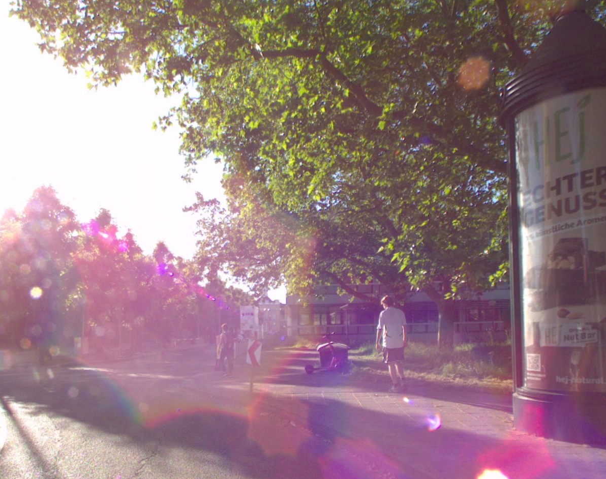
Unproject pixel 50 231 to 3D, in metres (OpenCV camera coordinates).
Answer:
(-13.74, -0.46, 25.93)

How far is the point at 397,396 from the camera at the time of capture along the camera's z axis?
356 inches

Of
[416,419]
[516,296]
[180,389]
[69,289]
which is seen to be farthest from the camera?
[69,289]

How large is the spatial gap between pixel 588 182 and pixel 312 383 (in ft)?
24.2

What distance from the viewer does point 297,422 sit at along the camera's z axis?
23.7ft

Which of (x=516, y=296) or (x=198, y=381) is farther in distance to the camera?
(x=198, y=381)

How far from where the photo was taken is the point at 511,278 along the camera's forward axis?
670 centimetres

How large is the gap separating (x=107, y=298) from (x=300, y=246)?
18.6 meters

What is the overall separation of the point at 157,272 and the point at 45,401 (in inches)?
1195

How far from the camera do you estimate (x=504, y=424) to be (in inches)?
259

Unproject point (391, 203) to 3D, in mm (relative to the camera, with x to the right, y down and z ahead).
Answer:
(1601, -610, 9652)

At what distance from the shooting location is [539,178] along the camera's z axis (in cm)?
648

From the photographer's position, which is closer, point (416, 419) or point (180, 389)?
point (416, 419)

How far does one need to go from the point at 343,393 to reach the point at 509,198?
484cm

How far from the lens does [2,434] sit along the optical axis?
6735 millimetres

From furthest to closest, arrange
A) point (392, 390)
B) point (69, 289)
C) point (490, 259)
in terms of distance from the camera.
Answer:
point (69, 289) → point (392, 390) → point (490, 259)

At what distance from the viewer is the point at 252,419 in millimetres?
7655

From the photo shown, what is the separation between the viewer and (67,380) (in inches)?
583

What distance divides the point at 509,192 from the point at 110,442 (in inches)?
246

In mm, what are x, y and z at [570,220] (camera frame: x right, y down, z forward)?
(3056, -163, 6171)

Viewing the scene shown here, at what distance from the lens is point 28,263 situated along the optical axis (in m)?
22.9

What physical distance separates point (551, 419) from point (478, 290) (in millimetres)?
2253

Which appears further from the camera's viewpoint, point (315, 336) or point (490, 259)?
point (315, 336)
